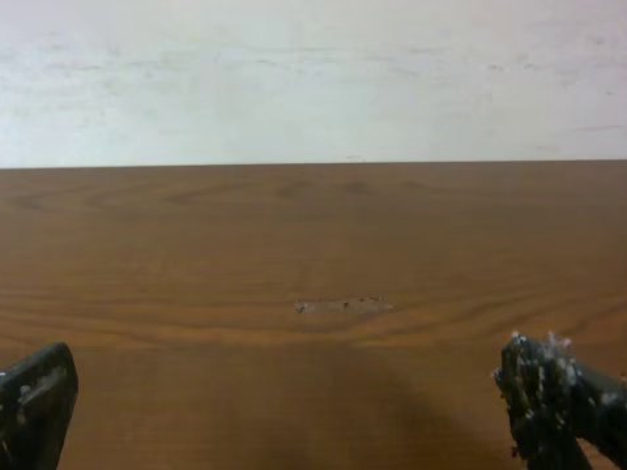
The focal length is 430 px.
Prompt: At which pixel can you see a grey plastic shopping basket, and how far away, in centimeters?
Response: This image doesn't seem to have a grey plastic shopping basket in it.

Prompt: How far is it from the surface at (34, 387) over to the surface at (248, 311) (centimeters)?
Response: Roughly 27.1 centimeters.

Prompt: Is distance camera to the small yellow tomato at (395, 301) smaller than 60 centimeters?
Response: I can't find the small yellow tomato in this picture.

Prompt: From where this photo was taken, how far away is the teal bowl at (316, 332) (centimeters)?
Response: I can't spot any teal bowl.

